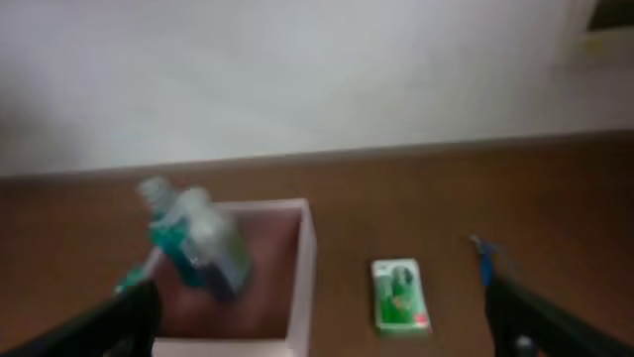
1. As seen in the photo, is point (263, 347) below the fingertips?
Yes.
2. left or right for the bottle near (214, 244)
Left.
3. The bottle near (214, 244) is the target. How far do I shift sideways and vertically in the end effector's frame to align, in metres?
0.119 m to the left, then 0.158 m down.
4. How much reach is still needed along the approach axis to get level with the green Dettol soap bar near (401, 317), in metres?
0.194 m.
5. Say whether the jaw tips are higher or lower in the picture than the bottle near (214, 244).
Lower.
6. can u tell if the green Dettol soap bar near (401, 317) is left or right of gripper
Right.
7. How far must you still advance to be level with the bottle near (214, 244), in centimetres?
23.9 cm.
